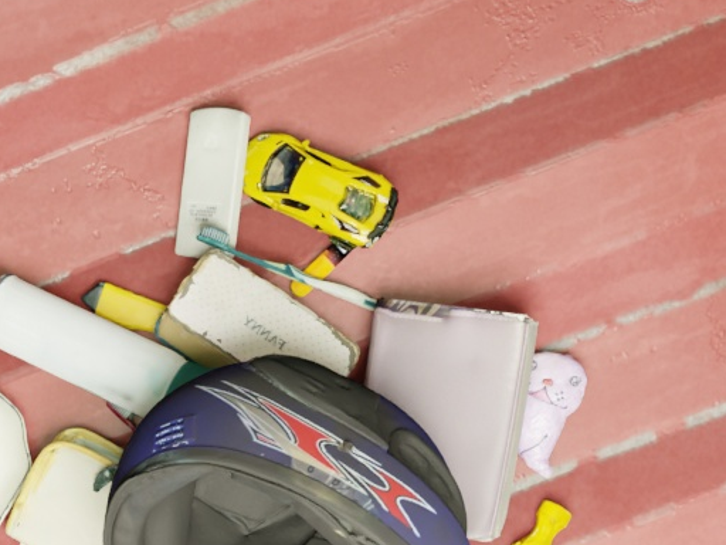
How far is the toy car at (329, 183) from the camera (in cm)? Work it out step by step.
Endpoints: (246, 156), (391, 221)
Real span ≈ 14.2 cm
Span in the image = √((391 - 246)² + (221 - 156)²) = 159 px
Focal length ≈ 1300 px
Distance = focal length · real span / span in the image = 1300 · 14.2 / 159 = 116.1 cm
